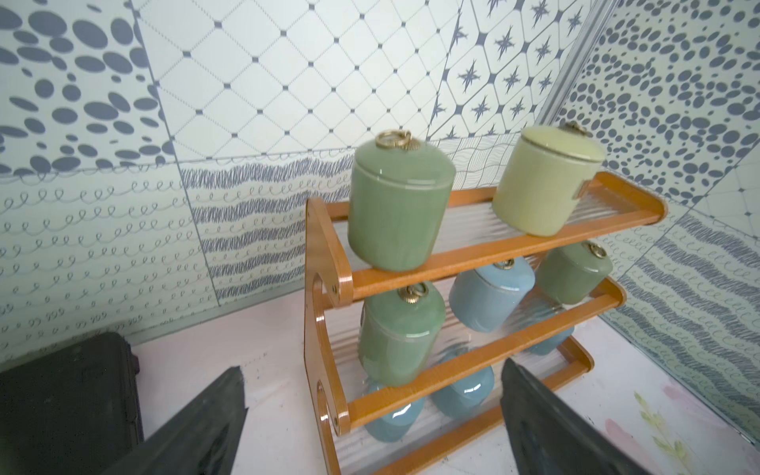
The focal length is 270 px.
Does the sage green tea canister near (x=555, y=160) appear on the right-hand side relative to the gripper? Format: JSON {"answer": true}
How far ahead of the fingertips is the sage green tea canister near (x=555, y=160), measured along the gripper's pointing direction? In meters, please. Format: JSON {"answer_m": 0.182}
